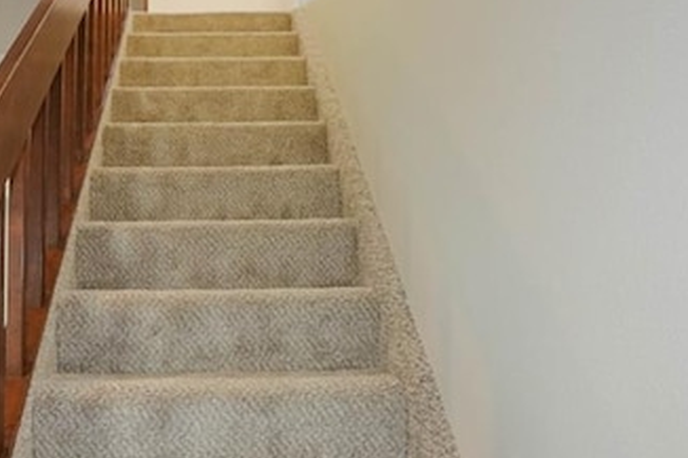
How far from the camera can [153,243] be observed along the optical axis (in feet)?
6.06

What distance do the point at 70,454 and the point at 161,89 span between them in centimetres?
161

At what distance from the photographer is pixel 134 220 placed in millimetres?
2072

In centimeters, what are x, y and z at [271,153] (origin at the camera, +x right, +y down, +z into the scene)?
(-24, -24, 240)

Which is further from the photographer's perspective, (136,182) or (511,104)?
(136,182)

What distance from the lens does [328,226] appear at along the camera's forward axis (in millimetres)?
1945

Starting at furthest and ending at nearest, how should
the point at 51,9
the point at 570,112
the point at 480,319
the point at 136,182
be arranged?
the point at 136,182, the point at 51,9, the point at 480,319, the point at 570,112

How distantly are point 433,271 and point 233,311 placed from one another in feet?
1.55

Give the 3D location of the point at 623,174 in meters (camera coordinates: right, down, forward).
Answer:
(0.29, -0.05, 0.86)

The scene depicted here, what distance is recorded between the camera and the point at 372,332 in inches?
67.3

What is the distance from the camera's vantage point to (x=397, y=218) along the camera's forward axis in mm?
1738

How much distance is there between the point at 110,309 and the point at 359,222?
69 centimetres

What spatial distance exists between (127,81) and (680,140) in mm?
2431

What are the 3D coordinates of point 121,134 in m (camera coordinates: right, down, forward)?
(-0.73, -0.31, 2.35)

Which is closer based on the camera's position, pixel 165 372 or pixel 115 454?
pixel 115 454

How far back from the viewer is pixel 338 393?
145 centimetres

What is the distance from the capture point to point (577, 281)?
0.94 metres

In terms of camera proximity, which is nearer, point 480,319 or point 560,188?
point 560,188

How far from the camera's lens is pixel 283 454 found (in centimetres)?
141

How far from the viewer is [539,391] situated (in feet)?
3.38

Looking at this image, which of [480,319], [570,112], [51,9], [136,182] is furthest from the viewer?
[136,182]

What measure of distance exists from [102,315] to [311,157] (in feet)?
3.33

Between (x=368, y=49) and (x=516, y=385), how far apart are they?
1.21 metres
